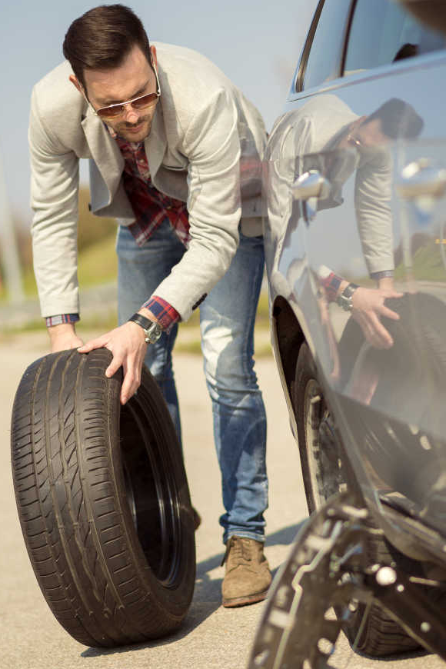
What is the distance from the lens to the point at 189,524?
3.51 meters

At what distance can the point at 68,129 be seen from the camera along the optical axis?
3.42m

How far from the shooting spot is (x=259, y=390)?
3781mm

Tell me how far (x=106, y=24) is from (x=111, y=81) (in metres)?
0.17

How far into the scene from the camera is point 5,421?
9.72 m

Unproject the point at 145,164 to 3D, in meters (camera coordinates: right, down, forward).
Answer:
(-0.27, -0.60, 3.55)

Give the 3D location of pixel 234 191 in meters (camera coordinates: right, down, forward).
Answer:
(0.04, -0.48, 3.39)

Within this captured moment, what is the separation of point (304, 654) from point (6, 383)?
1048 centimetres

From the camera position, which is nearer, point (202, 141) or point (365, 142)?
point (365, 142)

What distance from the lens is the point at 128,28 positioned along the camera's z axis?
122 inches

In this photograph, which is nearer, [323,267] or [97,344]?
[323,267]

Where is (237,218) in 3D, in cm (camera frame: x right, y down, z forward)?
(5, -39, 339)

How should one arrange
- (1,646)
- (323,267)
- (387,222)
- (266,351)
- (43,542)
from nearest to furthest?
1. (387,222)
2. (323,267)
3. (43,542)
4. (1,646)
5. (266,351)

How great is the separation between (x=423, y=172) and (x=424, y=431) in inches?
19.8

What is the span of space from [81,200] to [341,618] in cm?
224

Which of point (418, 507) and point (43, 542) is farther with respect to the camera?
point (43, 542)

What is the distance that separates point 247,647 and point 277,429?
4.51 meters

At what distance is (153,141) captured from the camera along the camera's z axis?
3.36m

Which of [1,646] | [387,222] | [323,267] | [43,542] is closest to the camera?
[387,222]

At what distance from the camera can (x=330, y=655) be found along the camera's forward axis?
2.21 m

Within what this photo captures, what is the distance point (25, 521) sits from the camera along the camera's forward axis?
292cm

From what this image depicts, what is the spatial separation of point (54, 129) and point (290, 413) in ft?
4.08

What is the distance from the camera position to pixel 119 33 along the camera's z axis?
3.07m
